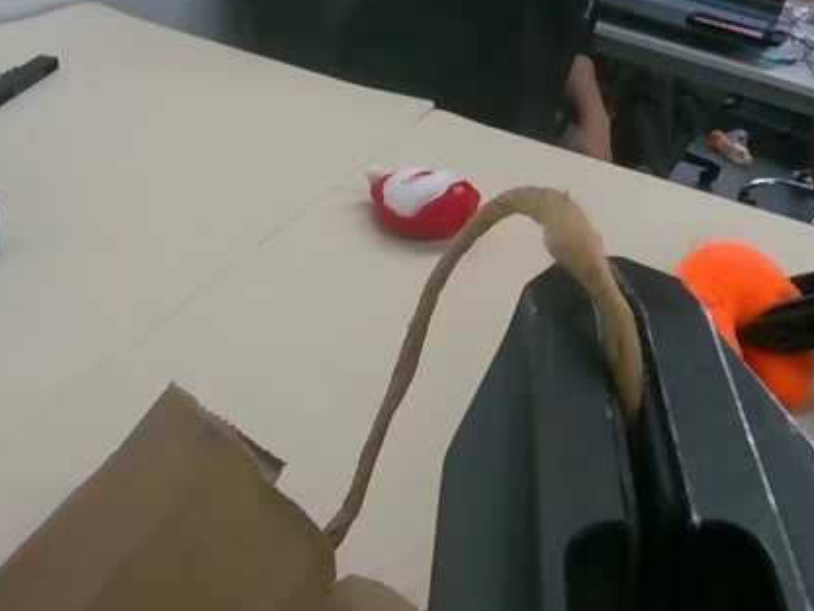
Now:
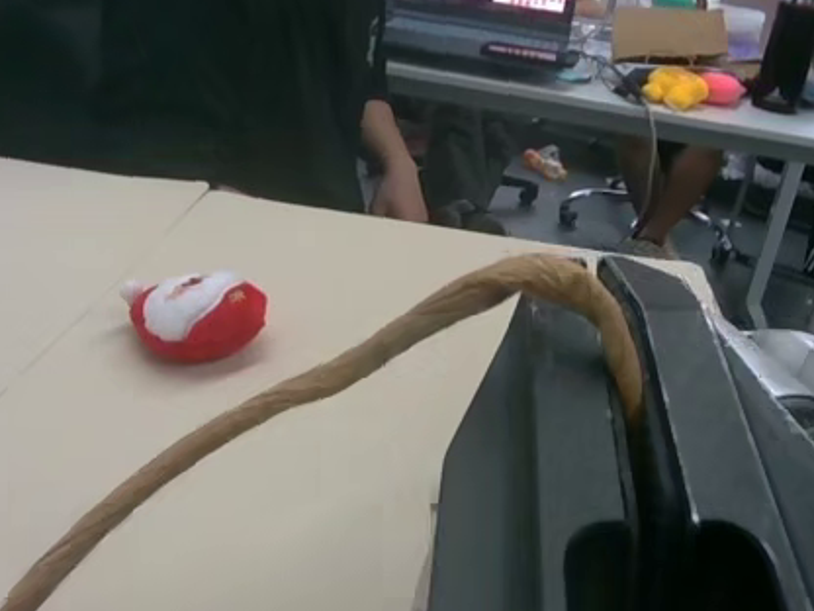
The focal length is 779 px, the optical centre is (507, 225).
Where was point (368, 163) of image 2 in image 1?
[565, 114]
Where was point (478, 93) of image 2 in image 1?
[678, 62]
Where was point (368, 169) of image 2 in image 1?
[564, 119]
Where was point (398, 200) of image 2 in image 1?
[584, 156]
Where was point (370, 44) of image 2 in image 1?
[589, 1]
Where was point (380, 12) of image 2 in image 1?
out of view
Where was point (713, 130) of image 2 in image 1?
out of view
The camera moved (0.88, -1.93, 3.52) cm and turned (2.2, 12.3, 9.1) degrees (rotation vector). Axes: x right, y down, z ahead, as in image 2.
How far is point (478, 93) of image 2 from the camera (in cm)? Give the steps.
Match in image 1: (678, 62)
Lens distortion: small
Without the rotation = (678, 62) rotated by (-2.2, -12.3, -9.1) degrees = (484, 85)
Shift in y = 85 - 93 = -8 px, too small to triangulate
Estimated depth ≈ 113.3 cm
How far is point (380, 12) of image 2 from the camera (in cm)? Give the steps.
Match in image 1: out of view, so can't triangulate
Estimated depth ≈ 98.9 cm
